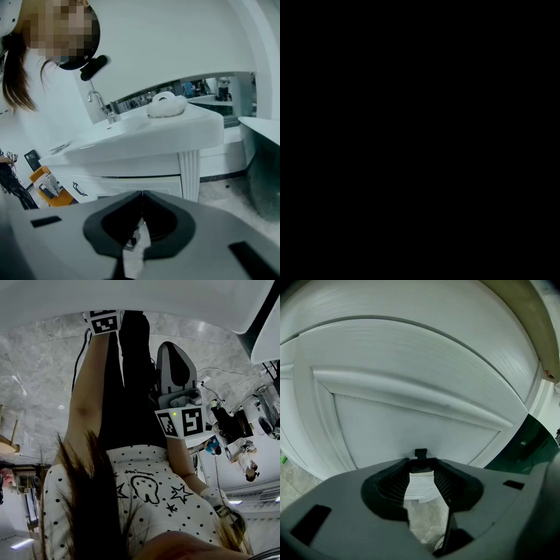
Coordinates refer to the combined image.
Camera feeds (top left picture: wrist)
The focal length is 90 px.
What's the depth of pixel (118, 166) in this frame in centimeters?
Roughly 25.3 cm from the viewpoint.
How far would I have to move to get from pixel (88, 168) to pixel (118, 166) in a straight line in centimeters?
It comes to 13.8 cm.
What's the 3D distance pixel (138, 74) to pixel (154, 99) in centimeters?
Around 47.8 cm, point to point.
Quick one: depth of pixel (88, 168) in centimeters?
I'd estimate 30.5 cm.
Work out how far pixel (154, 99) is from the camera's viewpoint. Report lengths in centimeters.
The camera is 37.1 cm from pixel (154, 99).
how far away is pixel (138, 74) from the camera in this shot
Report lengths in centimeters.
Around 66.9 cm.
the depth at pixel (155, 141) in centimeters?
Its depth is about 14.4 cm.
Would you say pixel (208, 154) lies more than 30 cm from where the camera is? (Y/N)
Y
